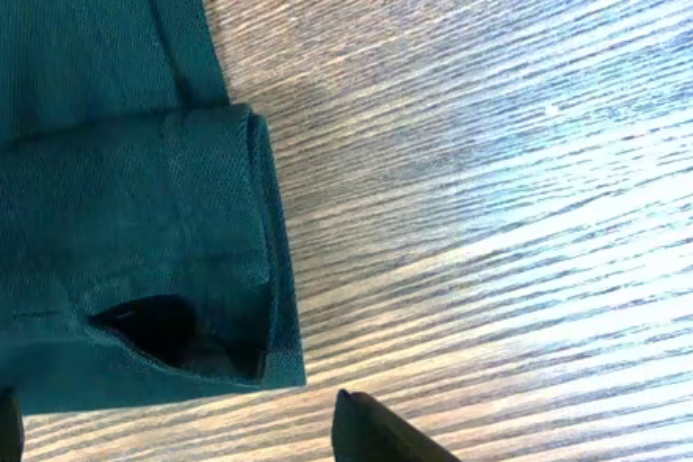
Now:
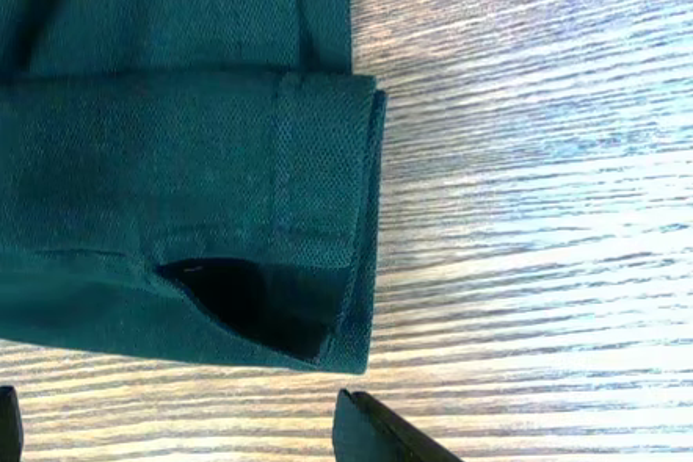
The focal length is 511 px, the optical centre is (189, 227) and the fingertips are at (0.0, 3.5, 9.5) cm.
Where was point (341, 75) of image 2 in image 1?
[219, 108]
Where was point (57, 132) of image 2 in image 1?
out of view
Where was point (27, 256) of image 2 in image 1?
out of view
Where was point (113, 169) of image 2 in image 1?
[30, 233]
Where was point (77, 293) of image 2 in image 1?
[21, 358]
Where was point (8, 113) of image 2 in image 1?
out of view
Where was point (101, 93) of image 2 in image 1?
[3, 163]
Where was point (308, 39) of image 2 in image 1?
[183, 82]
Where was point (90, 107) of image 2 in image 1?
out of view
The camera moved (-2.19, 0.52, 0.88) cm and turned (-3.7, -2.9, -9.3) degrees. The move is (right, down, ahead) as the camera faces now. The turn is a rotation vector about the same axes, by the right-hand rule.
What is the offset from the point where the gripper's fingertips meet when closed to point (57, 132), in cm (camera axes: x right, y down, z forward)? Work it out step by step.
Same point in image 1: out of view, so can't triangulate
Depth by eye ≈ 13.3 cm
Right of the camera = (x - centre x) * depth / focal length = (57 - 189) * 13.3 / 511 = -3.4 cm
Down from the camera = (y - centre y) * depth / focal length = (132 - 227) * 13.3 / 511 = -2.5 cm
Offset = (right, down, depth) - fingertips = (-3.4, -2.5, 13.3) - (0.0, 3.5, 9.5) = (-3.4, -6.0, 3.8) cm
Between the fingers? no
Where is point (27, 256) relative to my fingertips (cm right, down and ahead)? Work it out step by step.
Same point in image 1: out of view, so can't triangulate
Depth by eye ≈ 14.2 cm
Right of the camera = (x - centre x) * depth / focal length = (27 - 189) * 14.2 / 511 = -4.5 cm
Down from the camera = (y - centre y) * depth / focal length = (256 - 227) * 14.2 / 511 = 0.8 cm
Offset = (right, down, depth) - fingertips = (-4.5, 0.8, 14.2) - (0.0, 3.5, 9.5) = (-4.5, -2.7, 4.7) cm
Between the fingers? no
